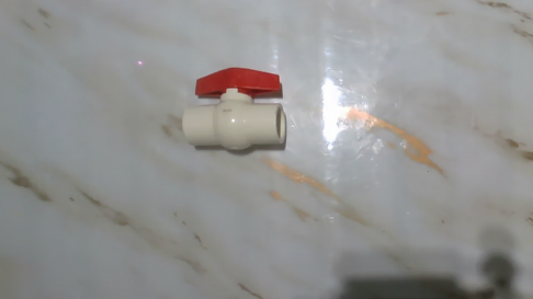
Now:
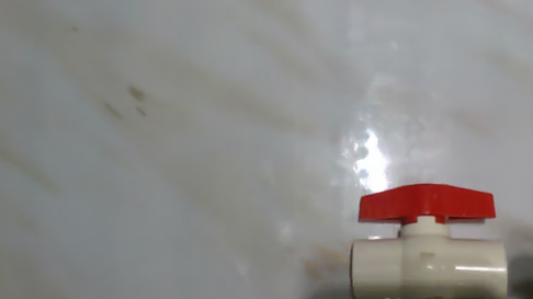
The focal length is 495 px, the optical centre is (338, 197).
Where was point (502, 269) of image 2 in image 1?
[274, 119]
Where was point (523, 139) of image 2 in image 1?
[308, 41]
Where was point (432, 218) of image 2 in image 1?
[236, 89]
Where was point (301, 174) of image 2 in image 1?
[158, 66]
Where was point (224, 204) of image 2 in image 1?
[106, 87]
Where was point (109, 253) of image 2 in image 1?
[30, 121]
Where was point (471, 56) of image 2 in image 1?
out of view
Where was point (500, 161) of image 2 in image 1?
[293, 56]
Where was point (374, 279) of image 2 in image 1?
[196, 130]
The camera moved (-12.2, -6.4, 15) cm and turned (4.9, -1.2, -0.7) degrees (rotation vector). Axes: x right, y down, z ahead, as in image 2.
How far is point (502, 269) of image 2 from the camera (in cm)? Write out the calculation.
Match in image 1: (274, 119)
Lens distortion: small
Without the rotation = (274, 119) rotated by (-4.9, 1.2, 0.7) degrees = (286, 161)
Disparity in x = 286 - 502 = -216 px
Pixels from centre = 286 - 338 = -52 px
Depth = (focal length * move right - pixels from centre * move ahead) / disparity = (495 * (-12.2) - (-52) * 15) / (-216) = (-6039 - (-780)) / (-216) = -5259 / (-216) = 24.3 cm
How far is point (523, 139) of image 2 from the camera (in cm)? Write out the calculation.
Match in image 1: (308, 41)
Lens distortion: small
Without the rotation = (308, 41) rotated by (-4.9, 1.2, 0.7) degrees = (321, 86)
Disparity in x = 321 - 523 = -202 px
Pixels from centre = 321 - 338 = -17 px
Depth = (focal length * move right - pixels from centre * move ahead) / disparity = (495 * (-12.2) - (-17) * 15) / (-202) = (-6039 - (-255)) / (-202) = -5784 / (-202) = 28.6 cm
